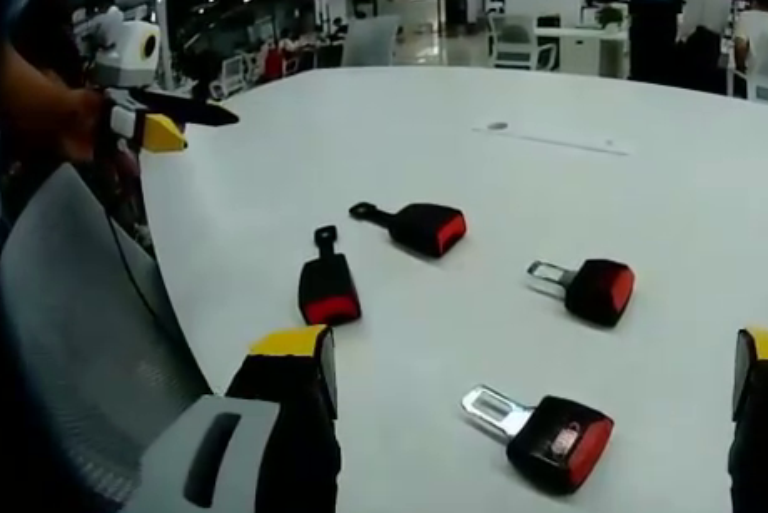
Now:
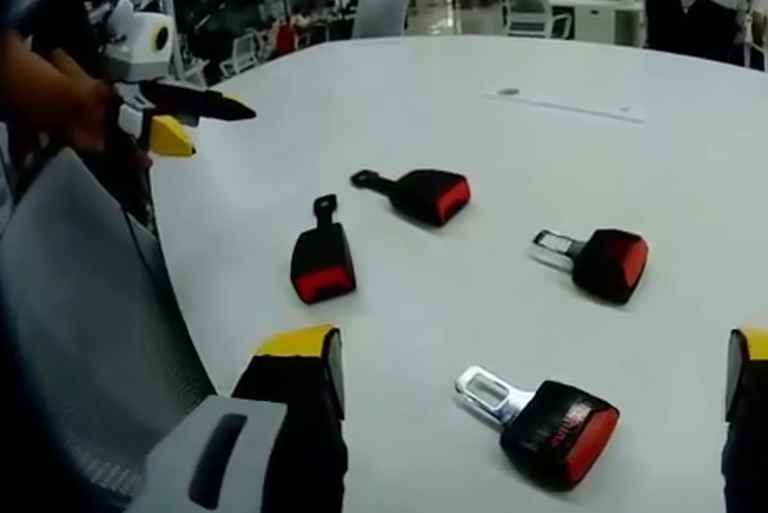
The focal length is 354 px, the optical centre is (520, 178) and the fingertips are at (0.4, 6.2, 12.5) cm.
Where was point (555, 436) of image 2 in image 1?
[557, 443]
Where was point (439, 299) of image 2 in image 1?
[441, 326]
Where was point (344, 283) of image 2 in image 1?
[350, 311]
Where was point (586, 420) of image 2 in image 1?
[584, 429]
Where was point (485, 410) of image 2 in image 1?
[490, 424]
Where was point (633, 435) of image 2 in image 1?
[629, 443]
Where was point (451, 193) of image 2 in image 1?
[449, 225]
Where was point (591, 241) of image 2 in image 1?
[582, 270]
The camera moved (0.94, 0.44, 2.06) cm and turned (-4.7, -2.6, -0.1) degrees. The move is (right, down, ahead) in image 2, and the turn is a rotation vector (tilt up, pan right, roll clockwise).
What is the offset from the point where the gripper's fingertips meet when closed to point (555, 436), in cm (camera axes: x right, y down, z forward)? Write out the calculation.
Same point in image 1: (557, 443)
Lens distortion: too large to triangulate
Depth ≈ 13.9 cm
Right of the camera ≈ 1.7 cm
Down from the camera ≈ 12.6 cm
From the fingertips = (right, down, depth) − fingertips = (1.7, 12.6, 13.9) − (0.4, 6.2, 12.5) = (1.3, 6.4, 1.4) cm
Between the fingers? no
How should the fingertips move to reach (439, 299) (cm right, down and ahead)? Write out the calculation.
Same point in image 1: (441, 326)
Lens distortion: too large to triangulate
Depth ≈ 25.1 cm
Right of the camera ≈ -6.1 cm
Down from the camera ≈ 9.2 cm
From the fingertips = (right, down, depth) − fingertips = (-6.1, 9.2, 25.1) − (0.4, 6.2, 12.5) = (-6.5, 3.0, 12.6) cm
Between the fingers? no
